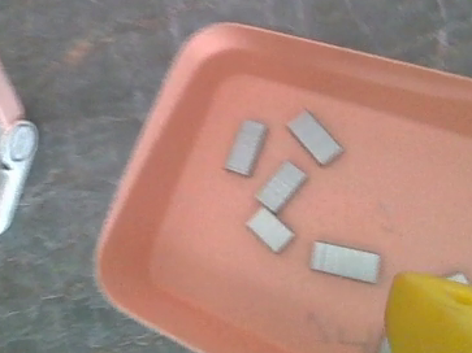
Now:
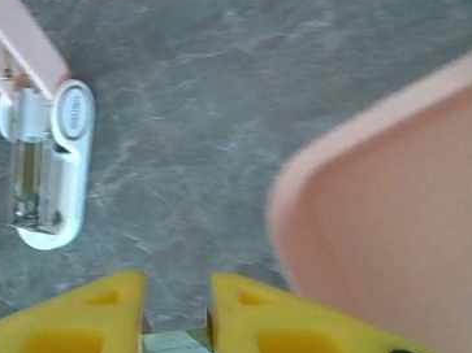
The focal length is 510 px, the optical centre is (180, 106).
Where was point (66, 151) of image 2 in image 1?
[10, 168]
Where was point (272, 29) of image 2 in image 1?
hidden
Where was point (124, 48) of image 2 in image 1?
[65, 105]
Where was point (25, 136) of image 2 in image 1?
out of view
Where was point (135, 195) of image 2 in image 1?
[51, 207]
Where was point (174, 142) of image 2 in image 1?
[85, 174]
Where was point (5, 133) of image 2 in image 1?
out of view
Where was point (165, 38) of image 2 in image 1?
[94, 103]
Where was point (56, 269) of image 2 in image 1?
out of view
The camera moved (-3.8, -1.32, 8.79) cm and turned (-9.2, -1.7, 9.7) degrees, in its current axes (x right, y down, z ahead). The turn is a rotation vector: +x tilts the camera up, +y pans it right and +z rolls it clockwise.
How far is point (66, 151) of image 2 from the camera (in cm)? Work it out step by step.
In image 1: (10, 168)
Lens distortion: small
Without the rotation = (10, 168) rotated by (9.2, 1.7, -9.7) degrees = (34, 112)
Disparity in y = 112 - 151 = -39 px
Pixels from centre = 112 - 106 = 6 px
Depth = (focal length · move down - pixels from centre · move ahead) / disparity = (510 · (-1.32) - 6 · 8.79) / (-39) = (-673.2 - 52.74) / (-39) = -725.94 / (-39) = 18.6 cm
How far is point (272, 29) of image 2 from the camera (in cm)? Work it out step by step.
In image 1: hidden, so can't triangulate
Depth ≈ 18.3 cm
